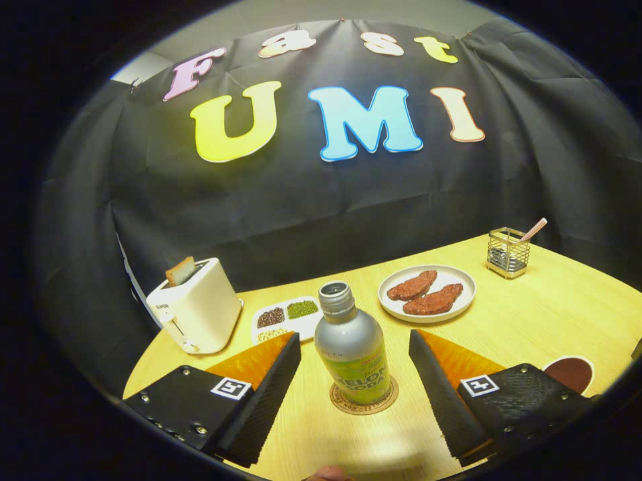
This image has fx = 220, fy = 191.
how far past the round cork coaster located at [360, 410] is the thin stick located at [532, 230], depth-wise
Answer in cm. 12.8
how far past the spot at [361, 410] is the white divided tray located at [285, 318], depth-wise
Answer in cm. 23.0
how far past the green label located at [358, 379] is the white round plate located at [427, 292], depth-wise
Answer in cm. 24.2
how far past the spot at [352, 370] is the spot at [522, 170], depth-wise
Answer in cm. 42.3
how far past the spot at [442, 363] is the cream-white toaster located at [195, 306], depth-wise
Answer in cm. 22.8
